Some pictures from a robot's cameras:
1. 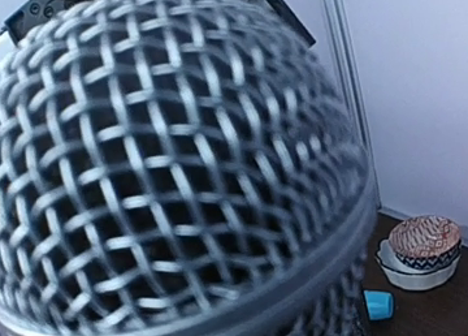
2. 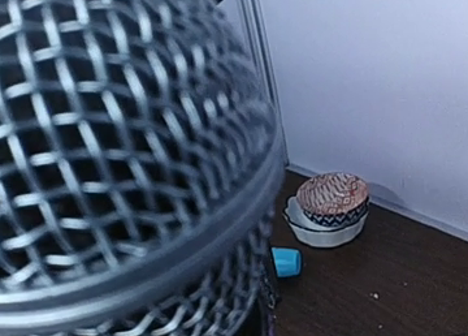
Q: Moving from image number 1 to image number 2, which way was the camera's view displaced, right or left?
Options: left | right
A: right
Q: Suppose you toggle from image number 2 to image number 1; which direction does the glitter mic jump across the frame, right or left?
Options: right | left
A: right
